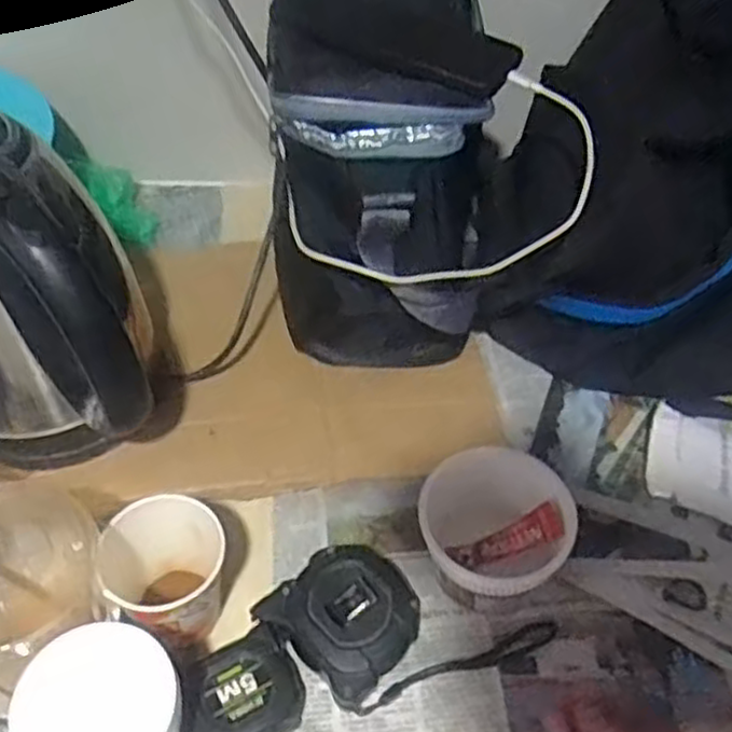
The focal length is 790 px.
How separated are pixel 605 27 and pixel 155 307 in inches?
16.96

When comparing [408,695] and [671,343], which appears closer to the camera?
[408,695]

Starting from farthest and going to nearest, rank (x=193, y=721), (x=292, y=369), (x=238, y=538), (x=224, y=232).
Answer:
(x=224, y=232) → (x=292, y=369) → (x=238, y=538) → (x=193, y=721)

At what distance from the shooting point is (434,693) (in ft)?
1.597

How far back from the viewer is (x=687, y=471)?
574mm

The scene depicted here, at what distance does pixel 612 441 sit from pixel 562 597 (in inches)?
5.54

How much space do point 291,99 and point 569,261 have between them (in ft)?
0.883

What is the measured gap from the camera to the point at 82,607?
0.451 meters

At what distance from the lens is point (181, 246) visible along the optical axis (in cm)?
75.0

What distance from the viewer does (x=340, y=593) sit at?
48.8 centimetres

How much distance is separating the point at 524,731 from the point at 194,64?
2.131ft

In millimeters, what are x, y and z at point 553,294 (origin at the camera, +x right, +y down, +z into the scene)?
(153, -58, 637)

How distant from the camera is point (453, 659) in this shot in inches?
19.64

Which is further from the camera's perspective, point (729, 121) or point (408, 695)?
point (729, 121)

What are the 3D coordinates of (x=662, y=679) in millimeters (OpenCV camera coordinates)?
(187, 198, 496)

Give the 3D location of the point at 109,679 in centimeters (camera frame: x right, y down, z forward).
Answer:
(-12.9, 15.8, 39.9)

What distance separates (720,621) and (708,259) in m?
0.261

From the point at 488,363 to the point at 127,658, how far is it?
36.9 centimetres

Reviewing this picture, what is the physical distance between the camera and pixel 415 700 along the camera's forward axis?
1.590ft

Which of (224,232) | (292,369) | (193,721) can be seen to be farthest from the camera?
(224,232)

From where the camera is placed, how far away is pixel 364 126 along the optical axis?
47.1 centimetres

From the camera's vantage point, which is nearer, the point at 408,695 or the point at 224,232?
the point at 408,695

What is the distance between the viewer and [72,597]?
44.5 cm
